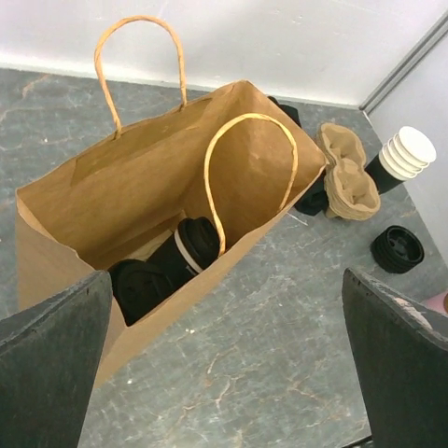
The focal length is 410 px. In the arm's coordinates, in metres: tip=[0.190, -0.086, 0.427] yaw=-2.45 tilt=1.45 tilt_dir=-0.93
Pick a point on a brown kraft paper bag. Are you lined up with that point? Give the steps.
Brown kraft paper bag: at (104, 207)
Spot straight below the gripper: (89, 416)
Gap right in the picture ≈ -0.037 m (measured parallel to the ground, though from here the point appears right of the landing spot)
Gap up in the picture ≈ 0.164 m
Picture right, in the arm's axes = (cos(yaw), sin(yaw)) = (cos(-2.45), sin(-2.45)) = (-0.770, -0.638)
Picture up, in the arm's axes = (-sin(yaw), cos(yaw)) = (0.638, -0.770)
Move = gap right × picture right + gap up × picture up = -0.037 × (-0.770, -0.638) + 0.164 × (0.638, -0.770) = (0.133, -0.103) m
New position = tip + move = (0.190, -0.086) + (0.133, -0.103) = (0.323, -0.189) m
Length of the move = √(0.133² + (-0.103)²) = 0.168 m
Lined up (within 0.02 m)? 0.168 ≥ 0.02, so no
